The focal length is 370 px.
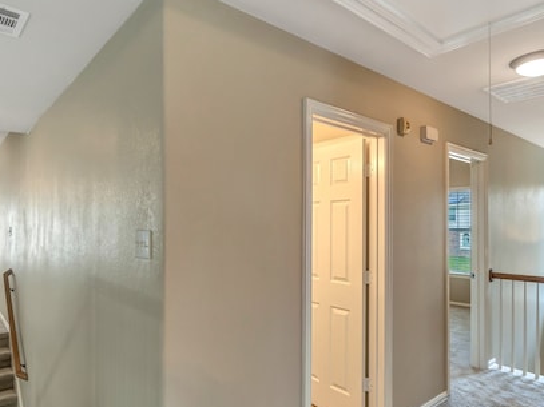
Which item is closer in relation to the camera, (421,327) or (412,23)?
(412,23)

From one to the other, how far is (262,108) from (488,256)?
3051mm

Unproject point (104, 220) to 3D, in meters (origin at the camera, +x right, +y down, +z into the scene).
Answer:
(-0.92, 0.10, 2.04)

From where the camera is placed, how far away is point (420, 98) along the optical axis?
2871 mm

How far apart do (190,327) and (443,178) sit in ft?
7.76

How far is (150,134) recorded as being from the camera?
5.33 feet

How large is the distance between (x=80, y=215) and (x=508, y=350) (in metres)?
4.43

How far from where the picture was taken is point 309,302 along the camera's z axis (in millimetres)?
1981

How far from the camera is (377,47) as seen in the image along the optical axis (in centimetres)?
217

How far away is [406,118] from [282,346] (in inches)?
72.1

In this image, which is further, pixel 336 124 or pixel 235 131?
pixel 336 124

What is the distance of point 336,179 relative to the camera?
287cm

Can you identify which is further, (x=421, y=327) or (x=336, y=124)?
(x=421, y=327)

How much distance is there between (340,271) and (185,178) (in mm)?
1642

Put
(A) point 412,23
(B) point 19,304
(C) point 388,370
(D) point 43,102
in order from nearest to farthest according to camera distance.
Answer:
(A) point 412,23, (C) point 388,370, (D) point 43,102, (B) point 19,304

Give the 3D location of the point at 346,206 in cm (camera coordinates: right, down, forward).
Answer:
(55, 3, 276)

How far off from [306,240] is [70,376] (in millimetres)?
2052

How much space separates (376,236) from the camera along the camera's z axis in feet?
8.37

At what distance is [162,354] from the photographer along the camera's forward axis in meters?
1.47

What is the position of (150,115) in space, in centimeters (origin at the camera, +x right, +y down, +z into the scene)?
(-52, -37, 163)

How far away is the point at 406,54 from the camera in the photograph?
226 centimetres

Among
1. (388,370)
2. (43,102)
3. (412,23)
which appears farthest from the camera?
(43,102)

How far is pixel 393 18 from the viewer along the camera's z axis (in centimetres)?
186
